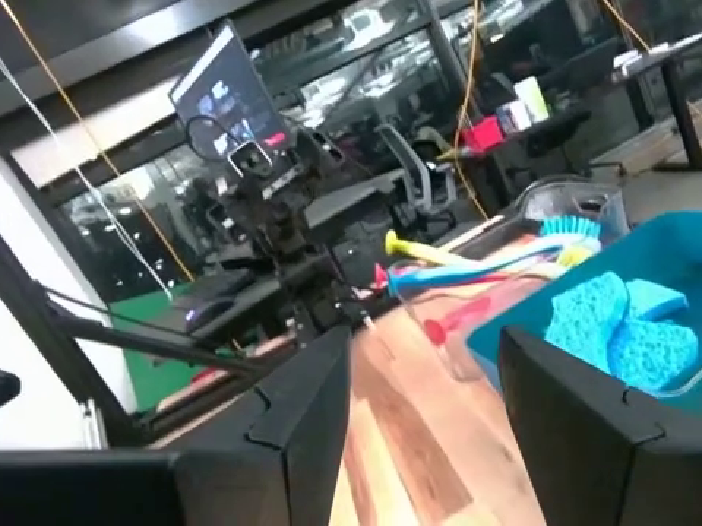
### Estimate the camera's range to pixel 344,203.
About 1.23 meters.

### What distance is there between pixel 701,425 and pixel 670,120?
About 4.66 meters.

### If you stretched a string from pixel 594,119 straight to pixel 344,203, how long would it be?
About 3.35 meters.

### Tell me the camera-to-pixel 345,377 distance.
About 0.10 meters.

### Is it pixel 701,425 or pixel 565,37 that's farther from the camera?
Pixel 565,37.

